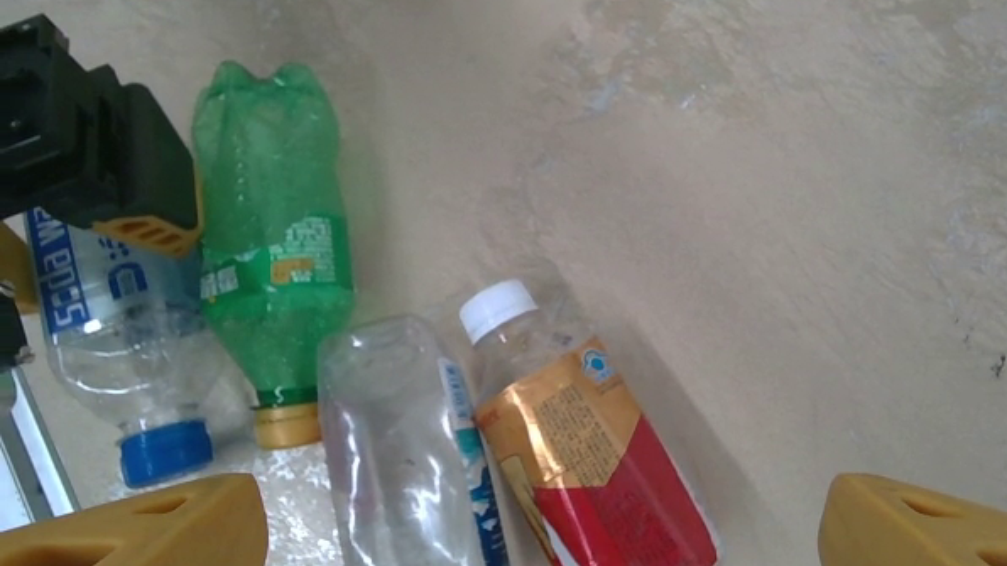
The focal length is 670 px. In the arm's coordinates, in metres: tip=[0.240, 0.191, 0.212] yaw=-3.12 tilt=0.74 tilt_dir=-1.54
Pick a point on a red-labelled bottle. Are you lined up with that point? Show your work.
Red-labelled bottle: pixel (592, 490)
Going straight down, the gripper lands at: (547, 473)
Gap right in the image ≈ 0.015 m
Gap up in the image ≈ -0.006 m
Image right, in the arm's axes = (cos(yaw), sin(yaw)) = (cos(-3.12), sin(-3.12)) = (-1.000, -0.022)
Image up, in the arm's axes = (-sin(yaw), cos(yaw)) = (0.022, -1.000)
Move = gap right * image right + gap up * image up = 0.015 * (-1.000, -0.022) + (-0.006) * (0.022, -1.000) = (-0.015, 0.006) m
Goal = tip + move = (0.240, 0.191) + (-0.015, 0.006) = (0.225, 0.197) m
Distance to move = sqrt((-0.015)^2 + 0.006^2) = 0.016 m
Lined up (within 0.02 m)? 0.016 < 0.02, so yes
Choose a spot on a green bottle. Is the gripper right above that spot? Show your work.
Green bottle: pixel (272, 252)
Going straight down, the gripper lands at: (547, 473)
Gap right in the image ≈ -0.109 m
Gap up in the image ≈ 0.081 m
Image right, in the arm's axes = (cos(yaw), sin(yaw)) = (cos(-3.12), sin(-3.12)) = (-1.000, -0.022)
Image up, in the arm's axes = (-sin(yaw), cos(yaw)) = (0.022, -1.000)
Move = gap right * image right + gap up * image up = -0.109 * (-1.000, -0.022) + 0.081 * (0.022, -1.000) = (0.111, -0.079) m
Goal = tip + move = (0.240, 0.191) + (0.111, -0.079) = (0.351, 0.112) m
Distance to move = sqrt(0.111^2 + (-0.079)^2) = 0.136 m
Lined up (within 0.02 m)? 0.136 >= 0.02, so no
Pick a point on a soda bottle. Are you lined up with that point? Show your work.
Soda bottle: pixel (119, 338)
Going straight down, the gripper lands at: (547, 473)
Gap right in the image ≈ -0.168 m
Gap up in the image ≈ 0.048 m
Image right, in the arm's axes = (cos(yaw), sin(yaw)) = (cos(-3.12), sin(-3.12)) = (-1.000, -0.022)
Image up, in the arm's axes = (-sin(yaw), cos(yaw)) = (0.022, -1.000)
Move = gap right * image right + gap up * image up = -0.168 * (-1.000, -0.022) + 0.048 * (0.022, -1.000) = (0.169, -0.044) m
Goal = tip + move = (0.240, 0.191) + (0.169, -0.044) = (0.409, 0.147) m
Distance to move = sqrt(0.169^2 + (-0.044)^2) = 0.175 m
Lined up (within 0.02 m)? 0.175 >= 0.02, so no
